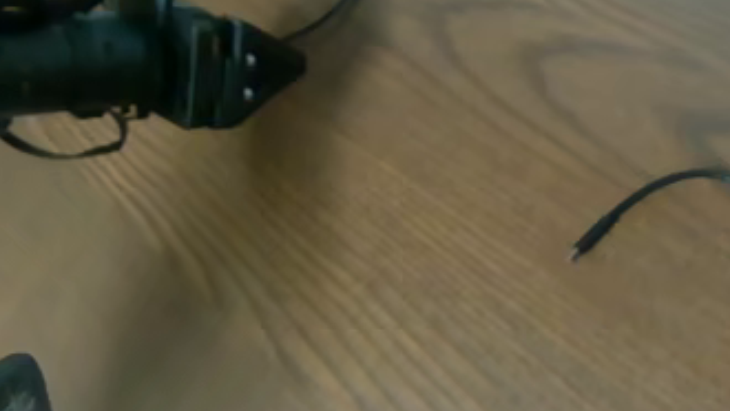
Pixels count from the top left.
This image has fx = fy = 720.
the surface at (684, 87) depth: 16.0 inches
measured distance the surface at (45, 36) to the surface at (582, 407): 13.3 inches
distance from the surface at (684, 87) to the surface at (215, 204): 12.7 inches
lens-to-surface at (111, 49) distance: 15.6 inches
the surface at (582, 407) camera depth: 14.5 inches
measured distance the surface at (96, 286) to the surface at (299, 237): 6.7 inches
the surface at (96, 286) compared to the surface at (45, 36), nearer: The surface at (45, 36)
